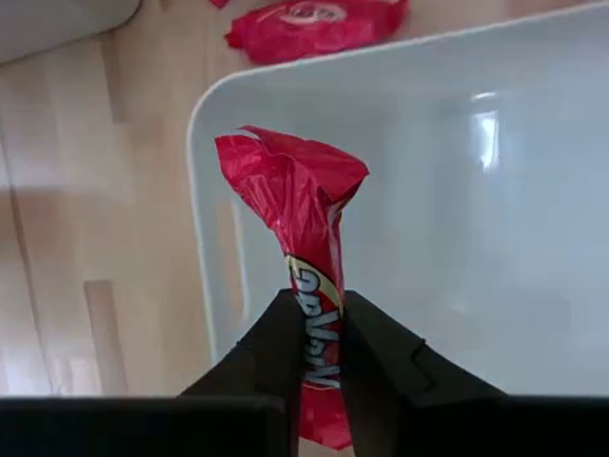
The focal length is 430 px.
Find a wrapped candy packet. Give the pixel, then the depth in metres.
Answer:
(301, 244), 0.089 metres

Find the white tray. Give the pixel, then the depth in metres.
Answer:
[537,206], 0.204 metres

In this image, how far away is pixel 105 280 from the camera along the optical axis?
268mm

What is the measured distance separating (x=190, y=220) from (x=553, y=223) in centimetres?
18.8

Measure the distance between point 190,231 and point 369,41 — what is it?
0.14 meters

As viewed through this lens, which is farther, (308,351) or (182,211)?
(182,211)

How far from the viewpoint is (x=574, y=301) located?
205mm

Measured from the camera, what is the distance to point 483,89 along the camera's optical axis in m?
0.20

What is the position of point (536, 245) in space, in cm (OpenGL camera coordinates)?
(10.9, -0.8, -20.6)

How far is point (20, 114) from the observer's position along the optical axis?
0.27m

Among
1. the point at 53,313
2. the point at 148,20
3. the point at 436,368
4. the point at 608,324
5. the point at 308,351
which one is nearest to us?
the point at 436,368

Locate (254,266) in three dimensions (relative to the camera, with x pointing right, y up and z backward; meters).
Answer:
(-0.024, -0.018, -0.199)

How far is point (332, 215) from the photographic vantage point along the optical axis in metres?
0.09

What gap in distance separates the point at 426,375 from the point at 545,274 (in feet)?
0.56

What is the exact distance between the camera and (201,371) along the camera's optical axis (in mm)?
258

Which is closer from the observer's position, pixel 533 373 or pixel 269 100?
pixel 269 100

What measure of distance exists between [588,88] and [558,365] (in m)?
0.13

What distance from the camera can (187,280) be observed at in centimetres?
25.3

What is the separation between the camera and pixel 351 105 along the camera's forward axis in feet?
0.72
